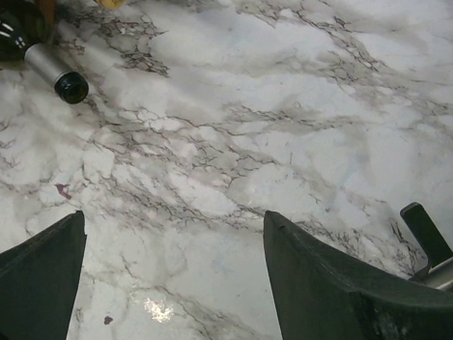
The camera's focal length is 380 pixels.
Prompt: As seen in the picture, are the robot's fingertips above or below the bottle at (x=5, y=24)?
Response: The robot's fingertips appear below the bottle at (x=5, y=24) in the picture.

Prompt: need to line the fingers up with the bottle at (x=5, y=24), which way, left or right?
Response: Left for the bottle at (x=5, y=24).

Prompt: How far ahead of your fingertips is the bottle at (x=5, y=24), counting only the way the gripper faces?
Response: It's 26.6 cm.

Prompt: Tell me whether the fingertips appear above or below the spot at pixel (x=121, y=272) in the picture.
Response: In the picture, the fingertips are above the spot at pixel (x=121, y=272).

